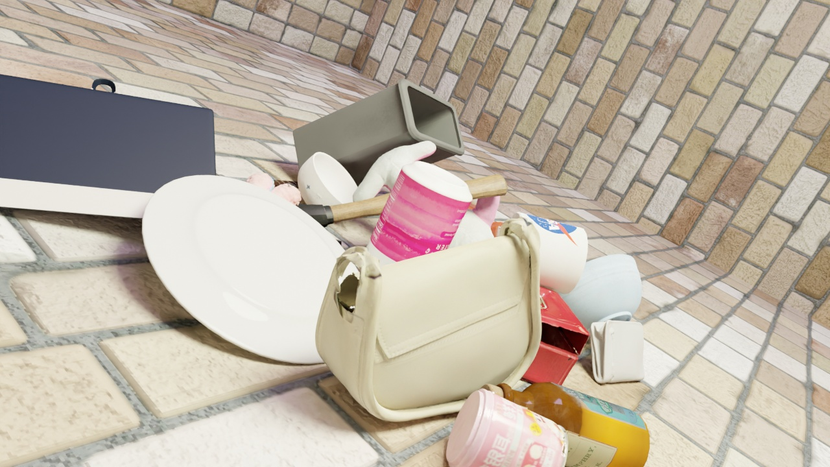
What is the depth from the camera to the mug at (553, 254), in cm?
80.6
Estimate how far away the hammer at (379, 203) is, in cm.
78.9
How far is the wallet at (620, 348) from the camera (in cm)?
80.3
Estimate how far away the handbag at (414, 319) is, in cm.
53.5
